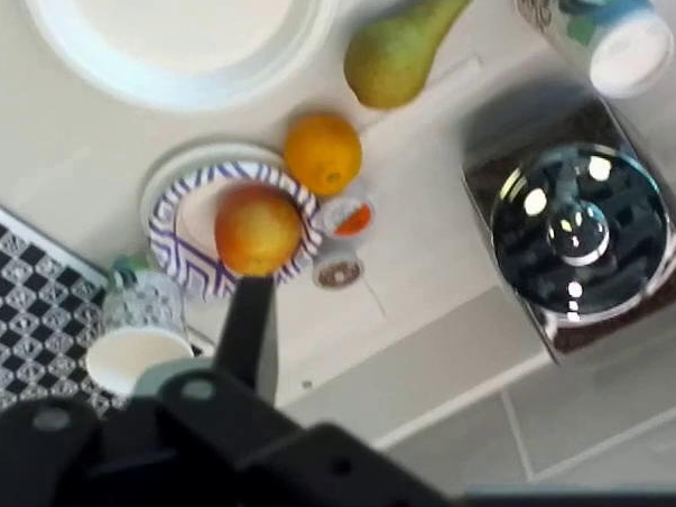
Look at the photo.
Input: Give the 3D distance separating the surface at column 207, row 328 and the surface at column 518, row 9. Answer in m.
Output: Approximately 0.447m.
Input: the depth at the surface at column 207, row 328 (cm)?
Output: Its depth is about 86.4cm.
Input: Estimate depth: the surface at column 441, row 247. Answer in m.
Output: Maybe 0.827m.
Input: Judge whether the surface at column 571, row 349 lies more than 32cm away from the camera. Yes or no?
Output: yes
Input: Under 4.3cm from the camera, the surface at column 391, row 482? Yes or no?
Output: no
